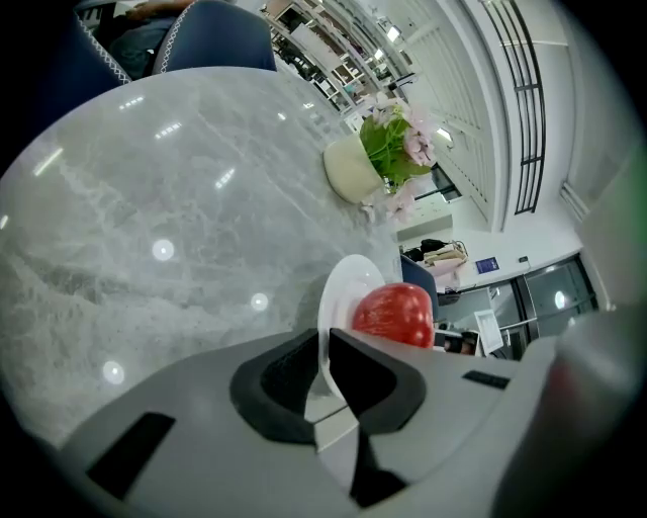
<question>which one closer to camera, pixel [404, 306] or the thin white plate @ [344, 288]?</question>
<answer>pixel [404, 306]</answer>
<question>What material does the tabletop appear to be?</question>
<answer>It looks like polished marble or a similar stone.</answer>
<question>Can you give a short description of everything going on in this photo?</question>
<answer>A gripper is holding a white plate by its rim, with a shiny red fruit beside it. A pot of pink flowers and green leaves stands on a marbled grey table with dark blue chairs at its edge. Behind them is a bright indoor space with shelves, white walls and a glazed area.</answer>
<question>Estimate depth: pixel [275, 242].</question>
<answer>5.6 inches</answer>
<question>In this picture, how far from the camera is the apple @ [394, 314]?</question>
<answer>4.7 inches</answer>
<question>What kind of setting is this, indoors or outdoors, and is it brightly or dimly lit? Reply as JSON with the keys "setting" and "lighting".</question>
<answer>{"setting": "indoors", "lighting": "bright"}</answer>
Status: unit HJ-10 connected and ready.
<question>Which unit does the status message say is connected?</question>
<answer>The connected unit is HJ-10.</answer>
